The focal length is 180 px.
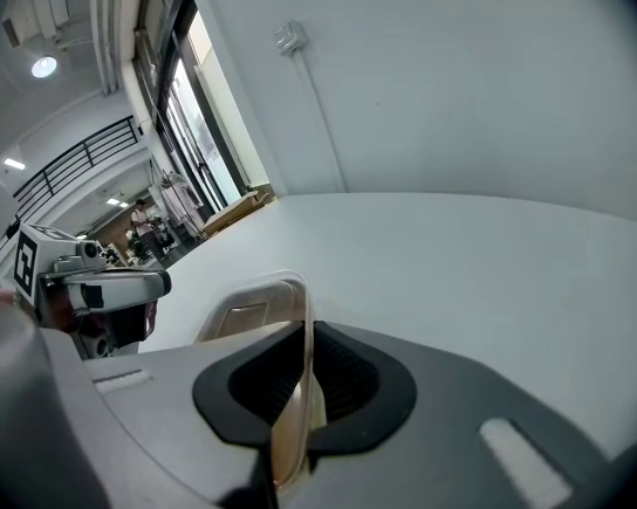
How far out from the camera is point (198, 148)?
1630mm

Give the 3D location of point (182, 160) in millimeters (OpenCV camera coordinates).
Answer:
(-2138, -1434, 2081)

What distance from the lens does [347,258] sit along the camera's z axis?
0.930ft

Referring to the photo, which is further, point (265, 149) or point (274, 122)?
point (265, 149)

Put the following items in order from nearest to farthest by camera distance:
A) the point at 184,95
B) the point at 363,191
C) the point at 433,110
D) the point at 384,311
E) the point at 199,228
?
the point at 384,311, the point at 433,110, the point at 363,191, the point at 184,95, the point at 199,228

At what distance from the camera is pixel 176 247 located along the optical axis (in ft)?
10.893

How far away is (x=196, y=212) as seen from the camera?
2.627 metres

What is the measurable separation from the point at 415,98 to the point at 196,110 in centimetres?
203.0

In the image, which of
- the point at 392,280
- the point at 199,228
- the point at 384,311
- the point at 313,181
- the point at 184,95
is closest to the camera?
the point at 384,311

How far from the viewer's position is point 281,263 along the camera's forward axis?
1.099ft

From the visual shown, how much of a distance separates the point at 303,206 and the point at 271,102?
0.407 metres

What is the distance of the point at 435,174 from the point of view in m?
0.362

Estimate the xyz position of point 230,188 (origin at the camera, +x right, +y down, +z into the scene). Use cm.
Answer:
(-99.9, -73.1, 176.5)

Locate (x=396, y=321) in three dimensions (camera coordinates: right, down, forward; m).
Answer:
(0.083, 0.072, 0.177)

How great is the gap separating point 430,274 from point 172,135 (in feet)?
11.239

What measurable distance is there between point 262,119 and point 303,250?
0.582 meters

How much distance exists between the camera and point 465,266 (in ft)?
0.618

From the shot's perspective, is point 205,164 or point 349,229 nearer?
point 349,229

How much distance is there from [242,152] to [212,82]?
684mm

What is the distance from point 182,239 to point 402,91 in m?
4.252

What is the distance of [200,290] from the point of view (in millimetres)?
359

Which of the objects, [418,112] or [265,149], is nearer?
[418,112]

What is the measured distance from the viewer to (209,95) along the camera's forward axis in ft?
3.308
